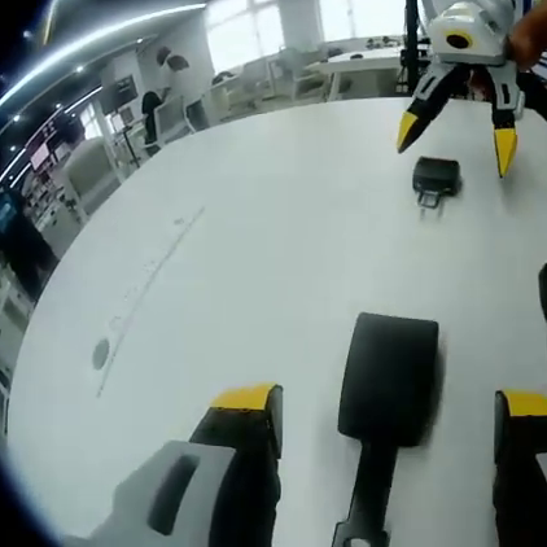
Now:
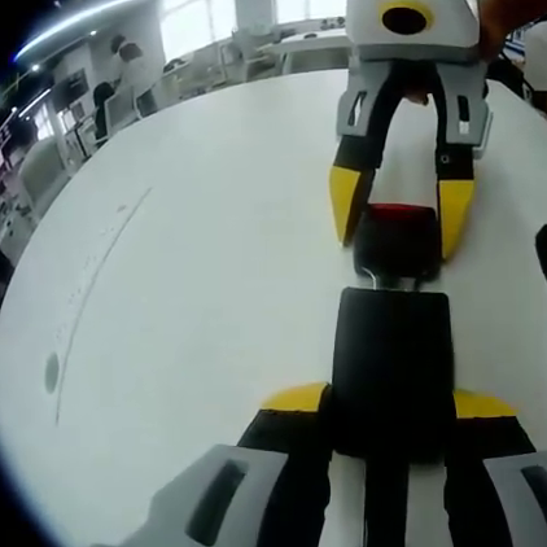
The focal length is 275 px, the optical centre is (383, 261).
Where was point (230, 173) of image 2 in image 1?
[278, 199]
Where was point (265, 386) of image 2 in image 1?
[293, 380]
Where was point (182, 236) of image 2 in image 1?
[234, 252]
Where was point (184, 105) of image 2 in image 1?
[237, 123]
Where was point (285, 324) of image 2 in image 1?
[316, 333]
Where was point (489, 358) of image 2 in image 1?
[478, 377]
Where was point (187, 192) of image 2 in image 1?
[239, 213]
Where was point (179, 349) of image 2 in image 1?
[226, 345]
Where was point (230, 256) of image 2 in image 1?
[275, 273]
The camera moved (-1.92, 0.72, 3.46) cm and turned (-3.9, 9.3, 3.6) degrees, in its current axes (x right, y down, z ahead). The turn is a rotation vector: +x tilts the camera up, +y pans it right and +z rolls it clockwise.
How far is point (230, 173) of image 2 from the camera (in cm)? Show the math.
Match in image 1: (278, 199)
Lens distortion: too large to triangulate
Estimated depth ~ 24.5 cm
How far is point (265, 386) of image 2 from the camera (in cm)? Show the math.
Match in image 1: (293, 380)
Lens distortion: too large to triangulate
Estimated depth ~ 12.4 cm
